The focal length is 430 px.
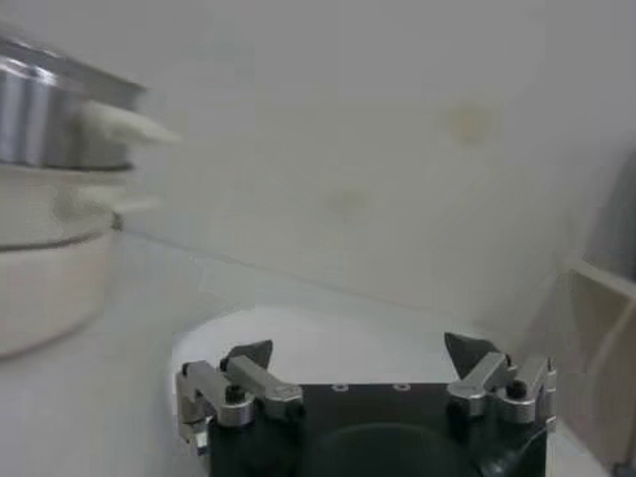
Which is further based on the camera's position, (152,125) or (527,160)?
(527,160)

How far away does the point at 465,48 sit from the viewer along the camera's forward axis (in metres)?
0.662

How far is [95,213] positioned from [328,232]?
1.354 ft

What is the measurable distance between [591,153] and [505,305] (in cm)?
29.1

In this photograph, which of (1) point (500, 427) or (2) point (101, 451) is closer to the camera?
(1) point (500, 427)

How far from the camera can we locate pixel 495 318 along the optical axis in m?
0.731

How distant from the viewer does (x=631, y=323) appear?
540mm

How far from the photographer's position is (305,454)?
0.127 meters

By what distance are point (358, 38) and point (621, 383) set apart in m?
0.617

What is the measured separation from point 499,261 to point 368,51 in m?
0.407

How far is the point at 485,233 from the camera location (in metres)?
0.709

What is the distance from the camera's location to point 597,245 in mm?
709

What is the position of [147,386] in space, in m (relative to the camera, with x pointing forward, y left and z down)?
(0.342, 0.135, 0.117)

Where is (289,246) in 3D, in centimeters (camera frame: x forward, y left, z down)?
(71.4, 4.6, 1.4)

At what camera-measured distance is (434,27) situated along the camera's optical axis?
65.7 cm

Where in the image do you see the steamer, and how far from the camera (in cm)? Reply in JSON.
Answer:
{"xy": [1, 118], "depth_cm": 26.5}

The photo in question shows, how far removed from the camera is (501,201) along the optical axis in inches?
27.57

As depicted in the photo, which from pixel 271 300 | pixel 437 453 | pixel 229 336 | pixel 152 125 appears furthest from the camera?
pixel 271 300
